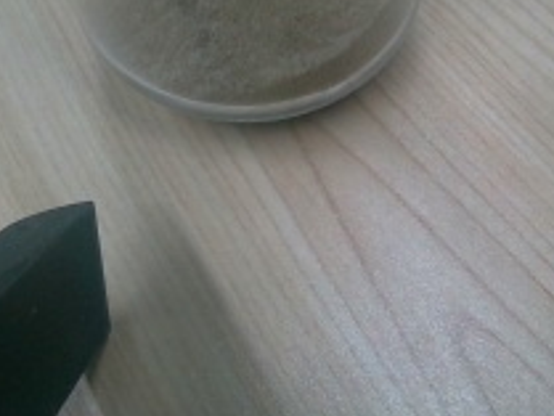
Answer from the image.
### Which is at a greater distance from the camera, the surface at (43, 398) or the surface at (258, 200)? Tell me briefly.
Probably the surface at (258, 200).

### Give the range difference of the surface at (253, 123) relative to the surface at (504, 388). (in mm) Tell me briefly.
Looks like 27 mm.

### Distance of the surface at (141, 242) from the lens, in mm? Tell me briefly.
Roughly 111 mm from the viewpoint.

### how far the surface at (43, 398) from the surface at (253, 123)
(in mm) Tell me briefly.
It's about 67 mm.

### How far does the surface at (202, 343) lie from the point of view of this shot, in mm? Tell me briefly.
Its depth is about 102 mm.

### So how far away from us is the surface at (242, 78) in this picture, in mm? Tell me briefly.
It's about 107 mm away.

